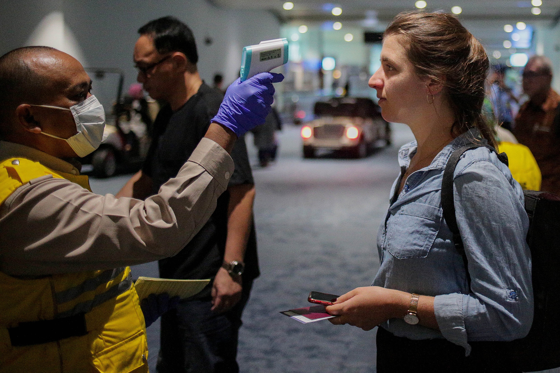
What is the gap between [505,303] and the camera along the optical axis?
3.81 ft

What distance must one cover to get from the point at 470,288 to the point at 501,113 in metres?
0.64

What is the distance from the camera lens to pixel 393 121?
1.39 metres

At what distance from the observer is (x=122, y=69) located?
9.57 m

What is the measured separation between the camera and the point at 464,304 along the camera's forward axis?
119cm

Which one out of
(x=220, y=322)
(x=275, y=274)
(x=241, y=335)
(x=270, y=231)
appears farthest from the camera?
(x=270, y=231)

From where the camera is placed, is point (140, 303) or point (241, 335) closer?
point (140, 303)

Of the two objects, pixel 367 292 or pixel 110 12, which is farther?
pixel 110 12

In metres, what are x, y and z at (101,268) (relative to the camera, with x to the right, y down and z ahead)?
(-0.41, 0.19, 1.13)

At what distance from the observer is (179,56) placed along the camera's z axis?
214 cm

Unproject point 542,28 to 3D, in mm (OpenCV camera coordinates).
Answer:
(11617, -6984, 22078)

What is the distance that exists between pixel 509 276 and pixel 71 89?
1130 mm

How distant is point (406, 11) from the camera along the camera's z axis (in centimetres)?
149

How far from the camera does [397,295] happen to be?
1252 millimetres

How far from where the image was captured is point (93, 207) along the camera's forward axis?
109cm

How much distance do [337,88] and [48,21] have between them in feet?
80.3

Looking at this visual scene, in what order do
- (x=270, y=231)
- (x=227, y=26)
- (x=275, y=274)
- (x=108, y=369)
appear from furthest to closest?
(x=227, y=26) → (x=270, y=231) → (x=275, y=274) → (x=108, y=369)

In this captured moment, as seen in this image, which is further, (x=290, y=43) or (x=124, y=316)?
(x=290, y=43)

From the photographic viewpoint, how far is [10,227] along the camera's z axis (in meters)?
1.06

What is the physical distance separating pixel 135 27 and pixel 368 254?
6825 mm

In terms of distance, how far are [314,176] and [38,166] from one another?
28.3 ft

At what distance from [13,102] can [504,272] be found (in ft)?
3.94

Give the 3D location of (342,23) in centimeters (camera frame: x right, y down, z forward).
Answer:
(259, -679, 2081)
